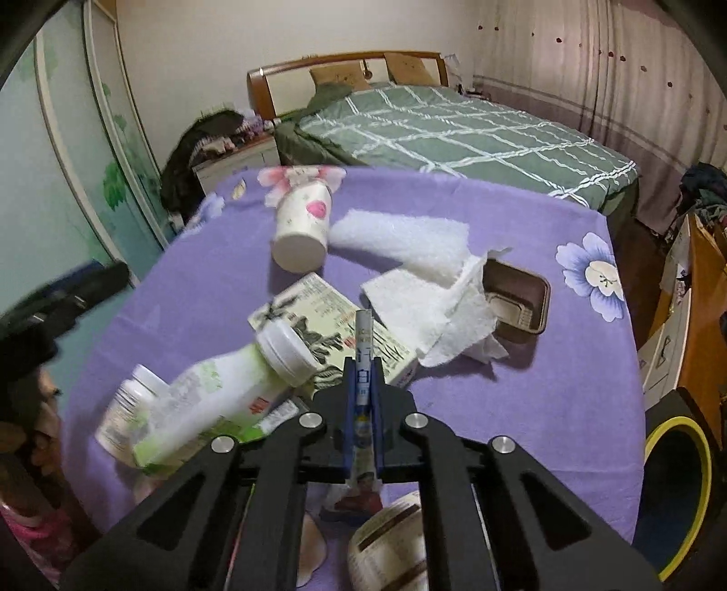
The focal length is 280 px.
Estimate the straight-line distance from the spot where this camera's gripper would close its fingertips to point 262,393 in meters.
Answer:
0.059

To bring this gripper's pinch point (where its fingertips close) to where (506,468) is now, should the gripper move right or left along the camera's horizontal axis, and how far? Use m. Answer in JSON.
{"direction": "right", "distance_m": 0.035}

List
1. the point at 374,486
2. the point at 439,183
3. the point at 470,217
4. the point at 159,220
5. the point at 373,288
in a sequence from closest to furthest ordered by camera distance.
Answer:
1. the point at 374,486
2. the point at 373,288
3. the point at 470,217
4. the point at 439,183
5. the point at 159,220

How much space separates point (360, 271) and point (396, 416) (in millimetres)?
209

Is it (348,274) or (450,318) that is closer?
(450,318)

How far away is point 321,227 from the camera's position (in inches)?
10.37

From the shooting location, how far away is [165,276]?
320mm

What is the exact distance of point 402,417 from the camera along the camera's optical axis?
0.079m

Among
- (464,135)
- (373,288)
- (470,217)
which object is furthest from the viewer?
(464,135)

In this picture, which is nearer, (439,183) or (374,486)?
(374,486)

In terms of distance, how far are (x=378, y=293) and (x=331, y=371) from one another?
0.092m

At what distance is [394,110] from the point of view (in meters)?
1.559

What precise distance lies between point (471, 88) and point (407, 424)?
365.9cm

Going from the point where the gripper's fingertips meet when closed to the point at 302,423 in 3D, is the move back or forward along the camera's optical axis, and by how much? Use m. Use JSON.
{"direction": "back", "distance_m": 0.055}

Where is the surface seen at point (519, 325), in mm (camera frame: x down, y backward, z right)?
(21, -186, 120)

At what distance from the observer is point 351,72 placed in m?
1.692

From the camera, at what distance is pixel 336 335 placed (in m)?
0.194

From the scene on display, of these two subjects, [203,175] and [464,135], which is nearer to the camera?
[464,135]

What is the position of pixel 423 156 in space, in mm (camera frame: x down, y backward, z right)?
(-505, -896, 227)

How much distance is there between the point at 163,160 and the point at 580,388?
8.116 feet

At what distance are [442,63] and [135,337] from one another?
3205mm

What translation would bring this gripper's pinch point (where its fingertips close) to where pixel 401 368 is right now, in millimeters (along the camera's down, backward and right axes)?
(9, -43, 25)

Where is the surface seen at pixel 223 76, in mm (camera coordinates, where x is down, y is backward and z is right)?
(-1645, -1397, -1017)

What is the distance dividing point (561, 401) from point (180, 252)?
490 millimetres

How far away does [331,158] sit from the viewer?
1.138 metres

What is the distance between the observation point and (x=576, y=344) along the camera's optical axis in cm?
19.2

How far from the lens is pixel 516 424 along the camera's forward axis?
16.2cm
